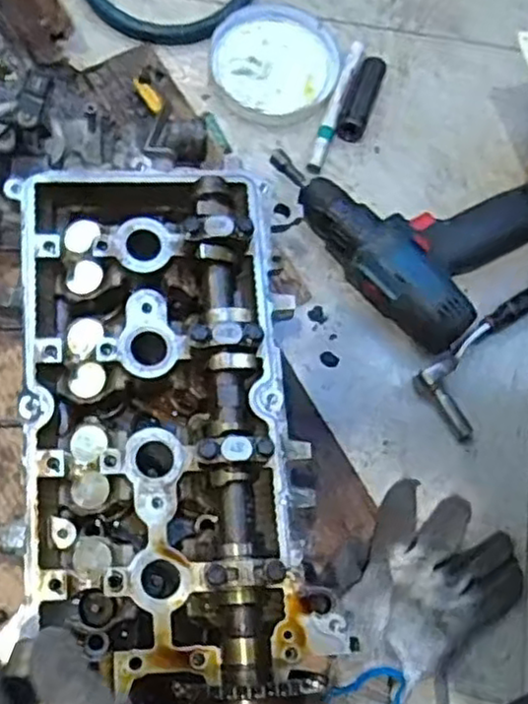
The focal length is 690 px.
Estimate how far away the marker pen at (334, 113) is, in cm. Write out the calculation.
Edges: (361, 42), (310, 173)
Actual size parallel to the image plane ≈ 13.1 cm
Apparent size = √((361 − 310)² + (173 − 42)²) = 141 px
Distance from the camera = focal length × actual size ÷ apparent size = 690 × 13.1 ÷ 141 = 64.1 cm
